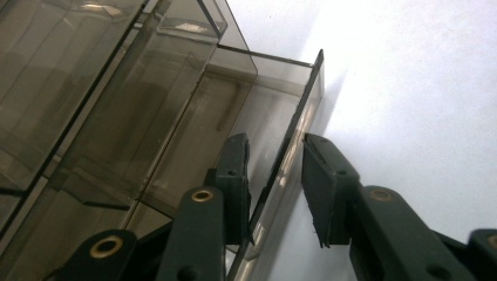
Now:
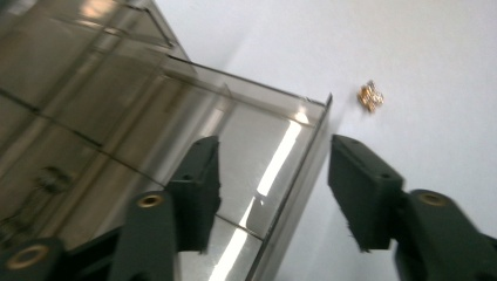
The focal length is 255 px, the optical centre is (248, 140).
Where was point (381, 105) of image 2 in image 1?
out of view
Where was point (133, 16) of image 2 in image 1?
out of view
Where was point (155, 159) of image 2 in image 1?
hidden
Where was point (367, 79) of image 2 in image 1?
out of view
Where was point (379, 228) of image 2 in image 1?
on the gripper
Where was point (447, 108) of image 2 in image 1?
out of view
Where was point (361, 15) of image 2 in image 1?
out of view
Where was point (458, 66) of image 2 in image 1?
out of view
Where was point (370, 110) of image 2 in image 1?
out of view
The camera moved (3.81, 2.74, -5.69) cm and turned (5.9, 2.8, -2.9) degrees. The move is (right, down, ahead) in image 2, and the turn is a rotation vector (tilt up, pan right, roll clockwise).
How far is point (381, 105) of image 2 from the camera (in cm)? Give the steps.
In image 1: out of view, so can't triangulate
Depth ~ 15.4 cm
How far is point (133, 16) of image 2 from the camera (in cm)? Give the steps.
In image 1: out of view, so can't triangulate
Depth ~ 13.1 cm
